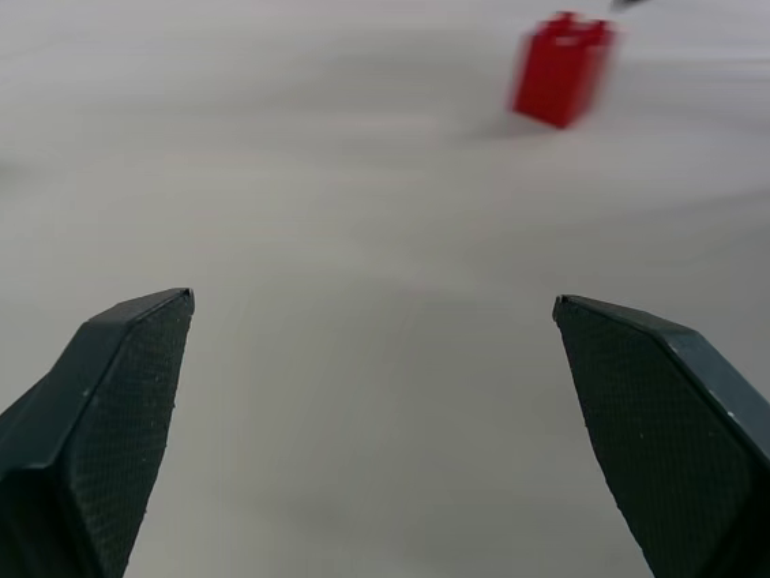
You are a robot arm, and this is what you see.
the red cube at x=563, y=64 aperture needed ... 3.7 cm.
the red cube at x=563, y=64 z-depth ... 23.9 cm.
